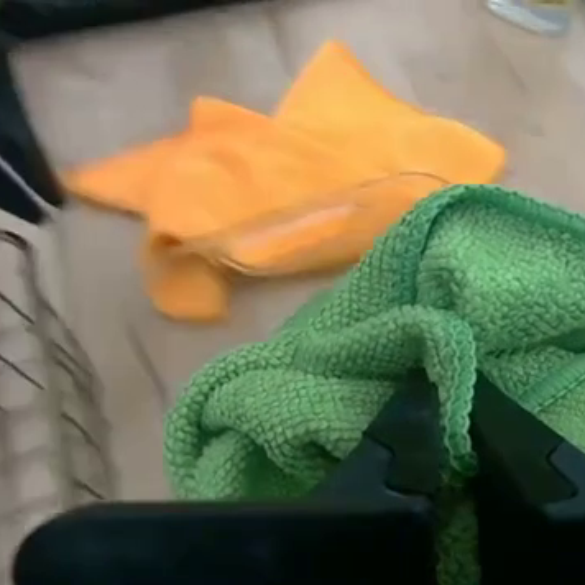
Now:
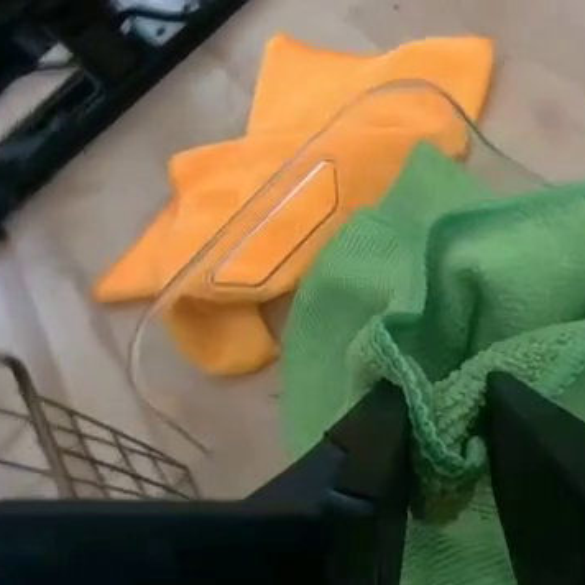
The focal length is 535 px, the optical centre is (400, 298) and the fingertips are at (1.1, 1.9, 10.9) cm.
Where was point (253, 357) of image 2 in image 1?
[206, 311]
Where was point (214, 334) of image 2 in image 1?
[180, 277]
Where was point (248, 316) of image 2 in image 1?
[216, 276]
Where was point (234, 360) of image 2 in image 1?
[187, 306]
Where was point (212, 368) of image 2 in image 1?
[164, 305]
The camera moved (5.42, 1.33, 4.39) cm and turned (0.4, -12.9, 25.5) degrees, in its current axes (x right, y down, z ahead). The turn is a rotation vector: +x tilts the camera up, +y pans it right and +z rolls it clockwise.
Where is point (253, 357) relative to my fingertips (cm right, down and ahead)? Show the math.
In image 1: (206, 311)
Lens distortion: small
Without the rotation = (206, 311) rotated by (-0.4, 12.9, -25.5) degrees = (354, 366)
Disparity in x = 354 − 253 = 101 px
Pixels from centre = 354 − 400 = -46 px
Depth = (focal length × move right − pixels from centre × move ahead) / disparity = (535 × 5.42 − (-46) × 4.39) / 101 = (2899.7 − (-201.94)) / 101 = 3101.64 / 101 = 30.7 cm
Right of the camera = (x − centre x) × depth / focal length = (253 − 400) × 30.7 / 535 = -8.4 cm
Down from the camera = (y − centre y) × depth / focal length = (357 − 298) × 30.7 / 535 = 3.4 cm
Offset = (right, down, depth) − fingertips = (-8.4, 3.4, 30.7) − (1.1, 1.9, 10.9) = (-9.5, 1.5, 19.8) cm
Between the fingers? no
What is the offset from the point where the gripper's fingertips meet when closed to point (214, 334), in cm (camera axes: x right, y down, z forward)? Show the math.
In image 1: (180, 277)
Lens distortion: small
Without the rotation = (180, 277) rotated by (-0.4, 12.9, -25.5) degrees = (319, 347)
Disparity in x = 319 − 214 = 105 px
Pixels from centre = 319 − 400 = -81 px
Depth = (focal length × move right − pixels from centre × move ahead) / disparity = (535 × 5.42 − (-81) × 4.39) / 105 = (2899.7 − (-355.59)) / 105 = 3255.29 / 105 = 31.0 cm
Right of the camera = (x − centre x) × depth / focal length = (214 − 400) × 31.0 / 535 = -10.8 cm
Down from the camera = (y − centre y) × depth / focal length = (334 − 298) × 31.0 / 535 = 2.1 cm
Offset = (right, down, depth) − fingertips = (-10.8, 2.1, 31.0) − (1.1, 1.9, 10.9) = (-11.9, 0.2, 20.1) cm
Between the fingers? no
